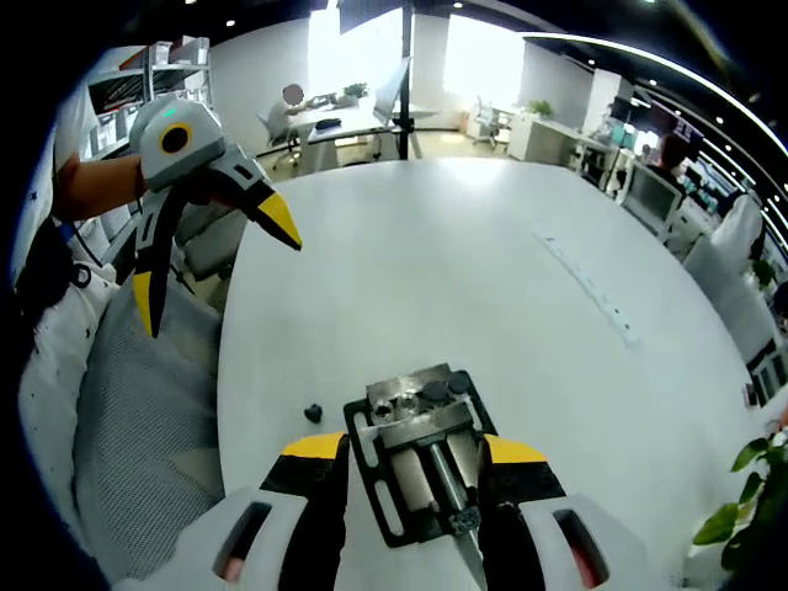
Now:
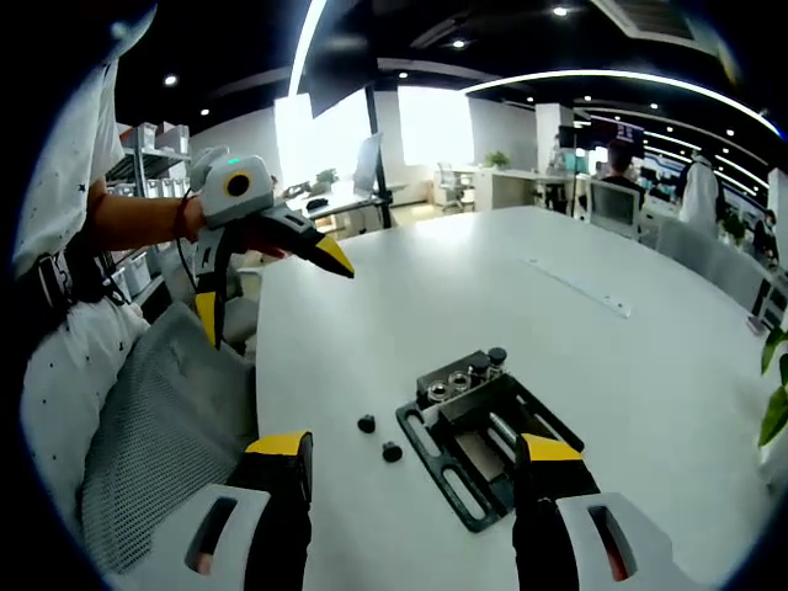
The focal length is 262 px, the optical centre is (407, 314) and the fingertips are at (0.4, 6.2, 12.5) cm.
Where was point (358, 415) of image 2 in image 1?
[306, 403]
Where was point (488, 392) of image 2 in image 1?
[436, 422]
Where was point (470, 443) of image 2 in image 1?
[404, 471]
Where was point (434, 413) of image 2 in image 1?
[374, 432]
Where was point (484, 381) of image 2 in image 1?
[437, 407]
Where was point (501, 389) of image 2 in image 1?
[452, 422]
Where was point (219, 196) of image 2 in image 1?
[156, 155]
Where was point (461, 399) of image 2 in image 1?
[404, 425]
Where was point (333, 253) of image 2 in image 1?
[278, 219]
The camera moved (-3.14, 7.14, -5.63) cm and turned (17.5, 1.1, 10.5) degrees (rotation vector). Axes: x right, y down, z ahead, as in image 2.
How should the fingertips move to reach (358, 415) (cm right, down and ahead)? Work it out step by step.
Same point in image 1: (306, 403)
Lens distortion: small
Without the rotation = (306, 403) rotated by (-17.5, -1.1, -10.5) degrees = (310, 530)
Disparity in y = 530 - 415 = 115 px
Pixels from centre = 530 - 314 = 216 px
Depth = (focal length * move down - pixels from centre * move ahead) / disparity = (262 * 7.14 - 216 * (-5.63)) / 115 = (1870.68 - (-1216.08)) / 115 = 3086.76 / 115 = 26.8 cm
Right of the camera: about -5.4 cm
Down from the camera: about 11.1 cm
From the fingertips = (right, down, depth) - fingertips = (-5.4, 11.1, 26.8) - (0.4, 6.2, 12.5) = (-5.8, 4.9, 14.3) cm
If I closed now, would that point be between the fingertips? no
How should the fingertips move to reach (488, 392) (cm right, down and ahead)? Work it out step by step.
Same point in image 1: (436, 422)
Lens distortion: small
Without the rotation = (436, 422) rotated by (-17.5, -1.1, -10.5) degrees = (467, 523)
Disparity in y = 523 - 392 = 131 px
Pixels from centre = 523 - 314 = 209 px
Depth = (focal length * move down - pixels from centre * move ahead) / disparity = (262 * 7.14 - 209 * (-5.63)) / 131 = (1870.68 - (-1176.67)) / 131 = 3047.35 / 131 = 23.3 cm
Right of the camera: about 7.6 cm
Down from the camera: about 7.4 cm
From the fingertips = (right, down, depth) - fingertips = (7.6, 7.4, 23.3) - (0.4, 6.2, 12.5) = (7.2, 1.2, 10.8) cm
If I closed now, would that point be between the fingertips? no
